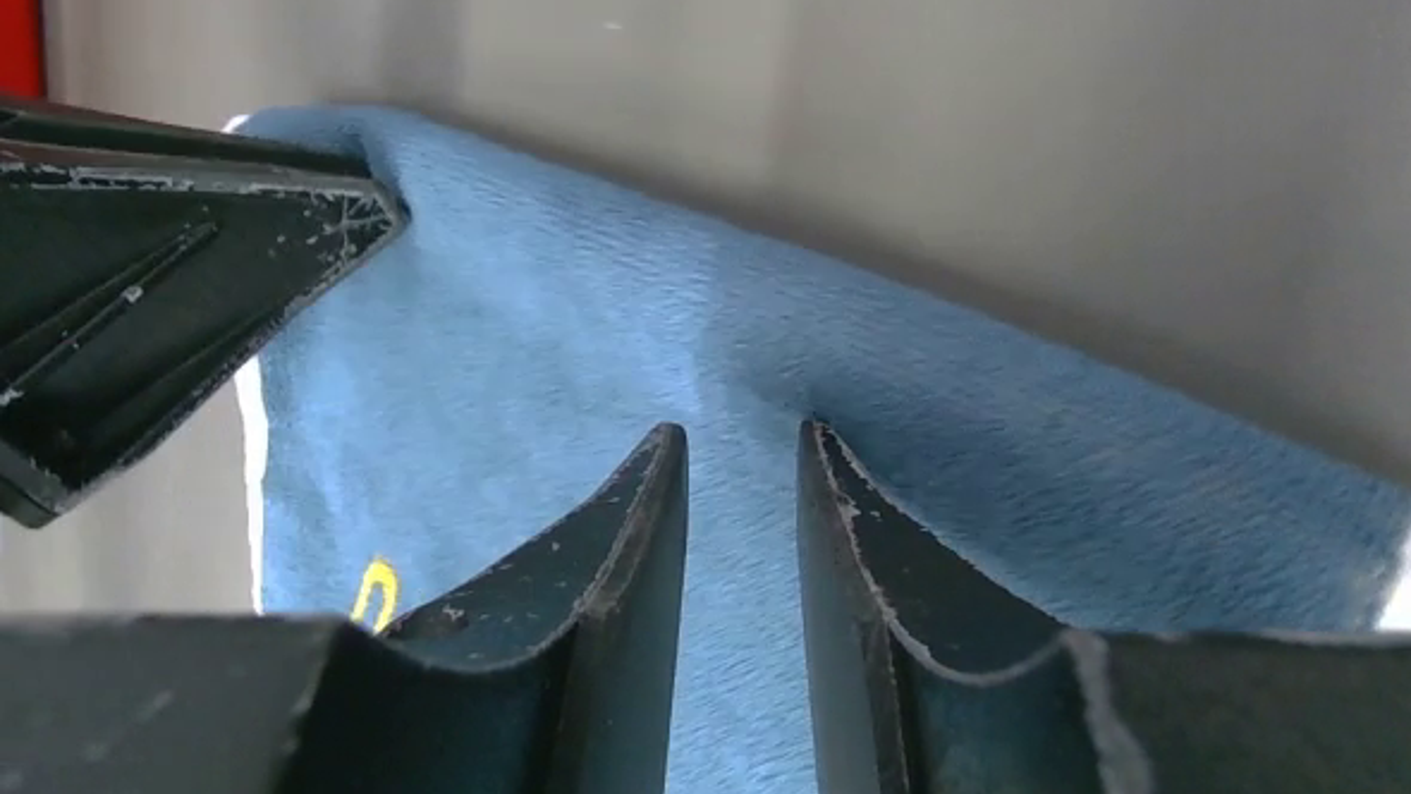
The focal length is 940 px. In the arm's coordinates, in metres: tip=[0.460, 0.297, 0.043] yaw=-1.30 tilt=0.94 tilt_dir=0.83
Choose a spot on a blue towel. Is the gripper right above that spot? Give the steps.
Blue towel: pixel (465, 388)
Going straight down, the gripper lands at: (789, 425)
Error right in the picture: about -0.087 m
Error up in the picture: about -0.005 m, ignoring height (the point only appears above the landing spot because of the viewpoint)
Picture right, in the arm's axes = (cos(yaw), sin(yaw)) = (cos(-1.30), sin(-1.30)) = (0.267, -0.964)
Picture up, in the arm's axes = (-sin(yaw), cos(yaw)) = (0.964, 0.267)
Move = error right * picture right + error up * picture up = -0.087 * (0.267, -0.964) + (-0.005) * (0.964, 0.267) = (-0.028, 0.083) m
New position = tip + move = (0.460, 0.297) + (-0.028, 0.083) = (0.432, 0.380) m
Distance to move = sqrt((-0.028)^2 + 0.083^2) = 0.088 m
Lined up (within 0.02 m)? 0.088 >= 0.02, so no
